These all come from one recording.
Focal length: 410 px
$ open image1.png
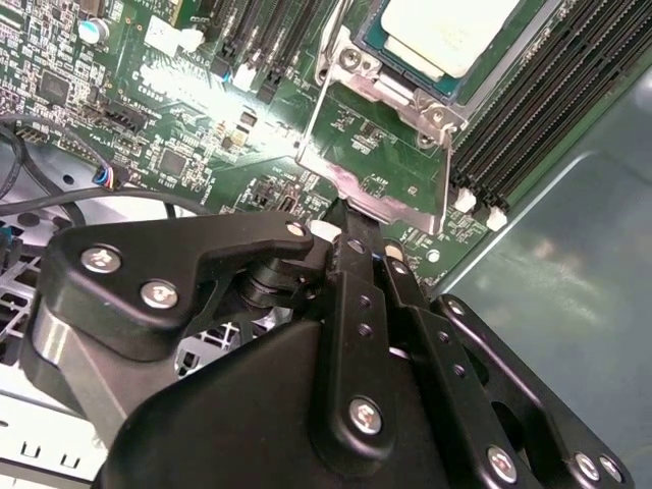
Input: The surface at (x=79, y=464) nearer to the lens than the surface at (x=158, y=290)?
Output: No.
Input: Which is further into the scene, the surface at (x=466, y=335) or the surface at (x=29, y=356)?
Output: The surface at (x=466, y=335).
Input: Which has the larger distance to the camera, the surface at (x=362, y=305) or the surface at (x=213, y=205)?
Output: The surface at (x=213, y=205).
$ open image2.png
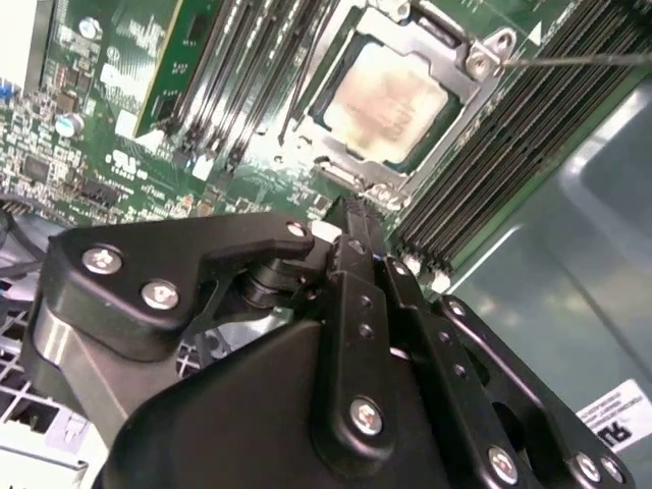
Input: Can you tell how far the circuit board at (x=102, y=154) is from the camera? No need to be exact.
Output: About 0.19 m.
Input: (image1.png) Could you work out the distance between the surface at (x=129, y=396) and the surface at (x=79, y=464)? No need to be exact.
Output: About 0.19 m.
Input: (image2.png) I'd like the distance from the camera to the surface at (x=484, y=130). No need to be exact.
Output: About 0.18 m.
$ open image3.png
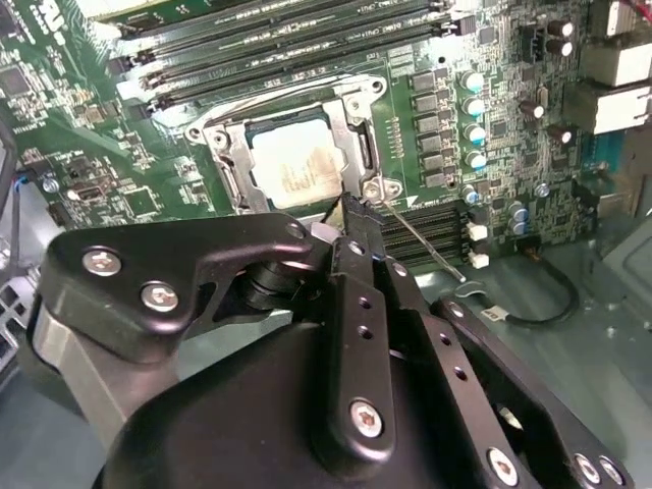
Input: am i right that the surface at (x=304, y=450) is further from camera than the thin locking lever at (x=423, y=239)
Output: No.
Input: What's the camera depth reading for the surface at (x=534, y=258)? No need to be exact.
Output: About 0.23 m.
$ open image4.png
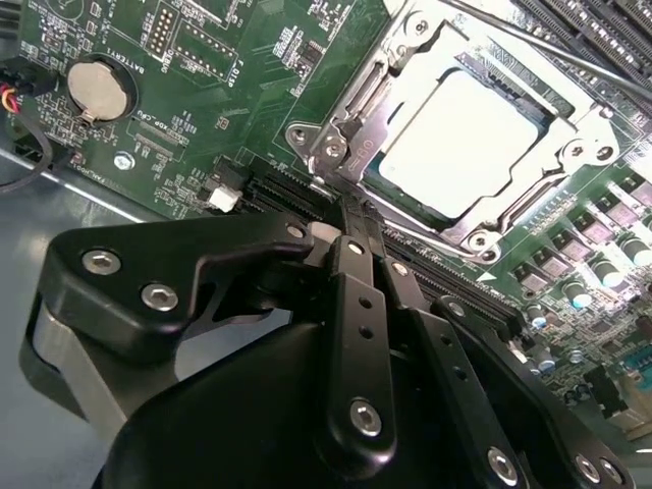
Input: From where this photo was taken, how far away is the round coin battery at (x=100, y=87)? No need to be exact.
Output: About 0.13 m.
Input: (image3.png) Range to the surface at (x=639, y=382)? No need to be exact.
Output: About 0.17 m.
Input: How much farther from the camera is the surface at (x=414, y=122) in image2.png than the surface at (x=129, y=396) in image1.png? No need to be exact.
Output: 0.11 m.
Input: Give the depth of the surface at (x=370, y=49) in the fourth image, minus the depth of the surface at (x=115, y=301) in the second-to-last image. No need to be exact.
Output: 0.06 m.
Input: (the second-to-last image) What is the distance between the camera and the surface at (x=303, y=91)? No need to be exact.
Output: About 0.19 m.
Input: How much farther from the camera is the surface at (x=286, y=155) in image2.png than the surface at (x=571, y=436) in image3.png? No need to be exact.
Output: 0.11 m.
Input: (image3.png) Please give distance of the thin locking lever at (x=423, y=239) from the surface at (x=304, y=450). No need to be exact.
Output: About 0.19 m.
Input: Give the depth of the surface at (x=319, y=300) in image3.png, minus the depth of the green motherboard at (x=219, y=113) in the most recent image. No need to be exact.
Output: -0.04 m.
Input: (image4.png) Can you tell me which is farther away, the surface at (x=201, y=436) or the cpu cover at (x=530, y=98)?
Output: The cpu cover at (x=530, y=98).
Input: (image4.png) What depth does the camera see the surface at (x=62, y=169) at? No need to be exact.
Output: About 0.16 m.
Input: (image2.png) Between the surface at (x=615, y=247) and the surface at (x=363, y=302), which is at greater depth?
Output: The surface at (x=615, y=247).
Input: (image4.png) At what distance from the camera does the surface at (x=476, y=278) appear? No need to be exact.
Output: About 0.18 m.
